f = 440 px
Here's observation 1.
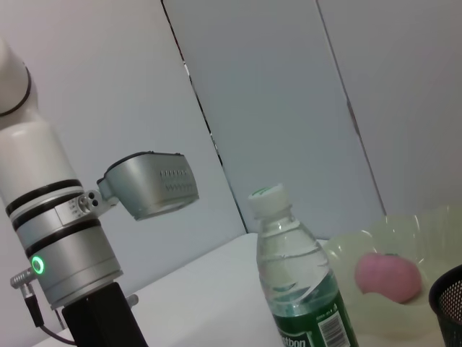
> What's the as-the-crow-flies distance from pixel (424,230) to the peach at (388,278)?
11.2 centimeters
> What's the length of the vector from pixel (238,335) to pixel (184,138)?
48.1 centimeters
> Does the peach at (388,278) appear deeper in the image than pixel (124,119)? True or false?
False
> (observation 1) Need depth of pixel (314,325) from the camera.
34.3 centimeters
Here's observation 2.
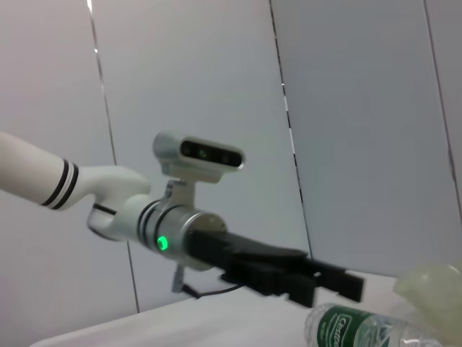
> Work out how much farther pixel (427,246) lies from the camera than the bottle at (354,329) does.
29.0 centimeters
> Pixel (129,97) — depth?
87.8 centimeters
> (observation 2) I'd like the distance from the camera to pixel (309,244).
101.3 centimeters
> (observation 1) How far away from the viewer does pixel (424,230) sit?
53.2 centimeters
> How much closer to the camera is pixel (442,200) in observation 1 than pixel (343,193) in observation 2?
35.7 centimeters
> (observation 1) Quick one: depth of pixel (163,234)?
87.9 centimeters
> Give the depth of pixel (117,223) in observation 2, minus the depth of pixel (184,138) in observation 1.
-39.3 centimeters
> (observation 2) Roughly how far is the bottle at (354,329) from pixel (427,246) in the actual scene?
35.2 centimeters
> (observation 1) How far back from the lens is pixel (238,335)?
52.6 centimeters
